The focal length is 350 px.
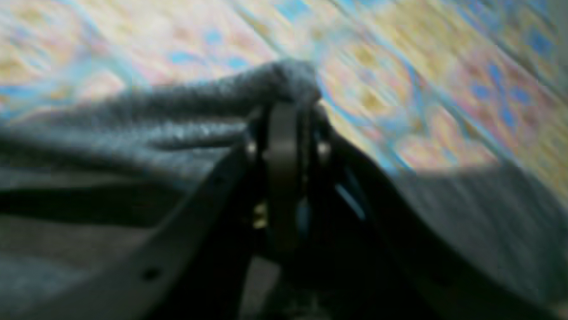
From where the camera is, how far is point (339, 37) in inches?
11.92

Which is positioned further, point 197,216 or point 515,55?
point 515,55

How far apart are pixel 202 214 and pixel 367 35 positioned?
28.3cm

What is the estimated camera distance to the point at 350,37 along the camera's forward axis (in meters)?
0.305

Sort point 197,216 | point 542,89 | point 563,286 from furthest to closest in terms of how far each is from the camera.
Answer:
1. point 542,89
2. point 563,286
3. point 197,216

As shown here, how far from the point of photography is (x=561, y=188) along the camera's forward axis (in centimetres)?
27.6

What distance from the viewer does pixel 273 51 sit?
0.927 ft

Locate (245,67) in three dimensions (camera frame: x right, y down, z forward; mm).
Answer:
(-30, -72, 271)

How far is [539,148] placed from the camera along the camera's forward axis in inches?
11.40

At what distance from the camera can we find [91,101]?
23.3 centimetres

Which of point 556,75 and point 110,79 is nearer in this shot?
point 110,79

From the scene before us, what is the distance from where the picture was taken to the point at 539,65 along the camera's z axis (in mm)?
338

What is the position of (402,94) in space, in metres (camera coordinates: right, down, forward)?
(0.100, -0.055, 0.288)

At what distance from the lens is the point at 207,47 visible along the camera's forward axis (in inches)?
10.67

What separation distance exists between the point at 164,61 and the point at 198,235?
22.2 cm

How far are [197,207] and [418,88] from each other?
26.7 cm

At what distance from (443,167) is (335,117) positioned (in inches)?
3.64

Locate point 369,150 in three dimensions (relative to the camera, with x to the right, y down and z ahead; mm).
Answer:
(65, -8, 259)

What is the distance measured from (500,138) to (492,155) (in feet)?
0.071

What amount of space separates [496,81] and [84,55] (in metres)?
0.346

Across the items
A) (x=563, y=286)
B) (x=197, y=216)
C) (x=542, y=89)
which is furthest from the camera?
(x=542, y=89)

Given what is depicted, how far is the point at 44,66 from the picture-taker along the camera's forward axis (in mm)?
238
